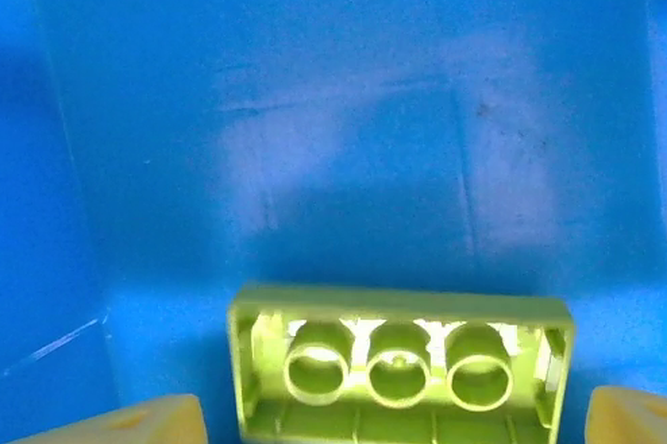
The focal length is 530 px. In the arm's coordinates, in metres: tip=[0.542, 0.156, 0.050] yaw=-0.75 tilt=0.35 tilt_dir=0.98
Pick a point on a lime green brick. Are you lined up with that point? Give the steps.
Lime green brick: at (401, 366)
Going straight down, the gripper lands at: (398, 387)
Error right in the picture ≈ 0.000 m
Error up in the picture ≈ 0.001 m
Picture right, in the arm's axes = (cos(yaw), sin(yaw)) = (cos(-0.75), sin(-0.75)) = (0.732, -0.682)
Picture up, in the arm's axes = (-sin(yaw), cos(yaw)) = (0.682, 0.732)
Move = error right × picture right + error up × picture up = 0.000 × (0.732, -0.682) + 0.001 × (0.682, 0.732) = (0.001, 0.001) m
Goal = tip + move = (0.542, 0.156) + (0.001, 0.001) = (0.543, 0.157) m
Length of the move = √(0.001² + 0.001²) = 0.001 m
Lined up (within 0.02 m)? 0.001 < 0.02, so yes
